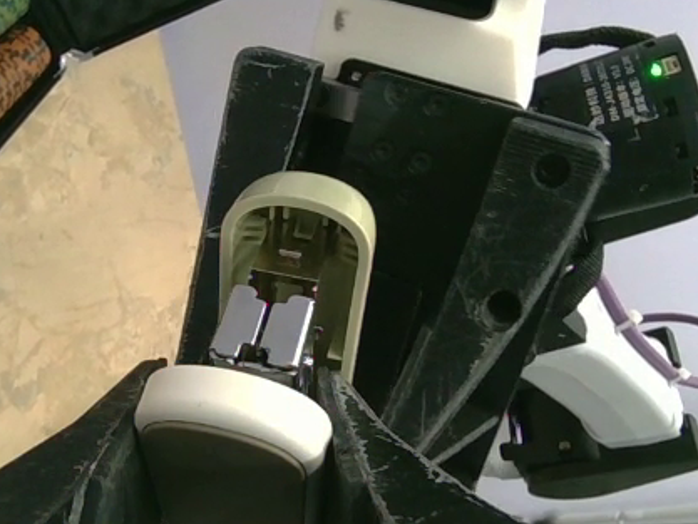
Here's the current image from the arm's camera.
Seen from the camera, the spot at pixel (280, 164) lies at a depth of 6.9 inches.
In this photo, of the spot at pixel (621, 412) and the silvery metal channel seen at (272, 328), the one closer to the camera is the silvery metal channel seen at (272, 328).
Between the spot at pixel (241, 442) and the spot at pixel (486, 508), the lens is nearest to the spot at pixel (486, 508).
